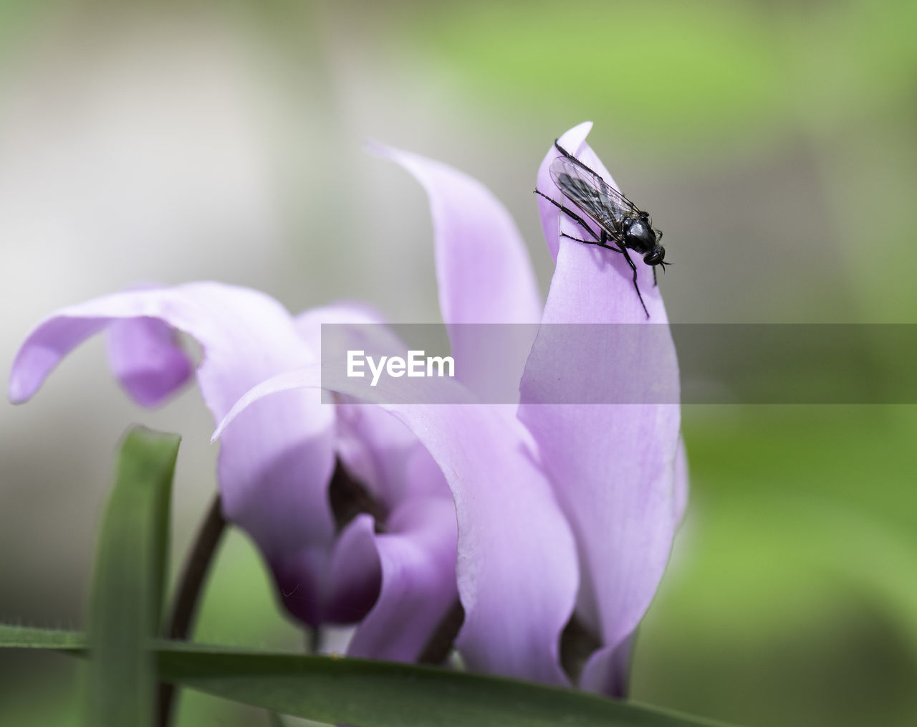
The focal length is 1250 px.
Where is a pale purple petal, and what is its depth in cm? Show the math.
Pixel: (607, 437)
Edges: (579, 130), (612, 690)
Span in the image = √((612 − 579)² + (690 − 130)²) = 561 px
Actual span ≈ 2.6 cm
Distance from the camera = focal length × actual span / span in the image = 1250 × 2.6 / 561 = 5.8 cm
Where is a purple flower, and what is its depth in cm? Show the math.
Pixel: (426, 464)
Edges: (59, 312), (670, 542)
Span in the image = √((670 − 59)² + (542 − 312)²) = 653 px
Actual span ≈ 3.3 cm
Distance from the camera = focal length × actual span / span in the image = 1250 × 3.3 / 653 = 6.3 cm
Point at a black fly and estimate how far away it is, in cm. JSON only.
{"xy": [606, 215], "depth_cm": 5.7}
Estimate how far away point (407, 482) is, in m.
0.069
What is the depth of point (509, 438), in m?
0.061
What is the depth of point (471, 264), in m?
0.067
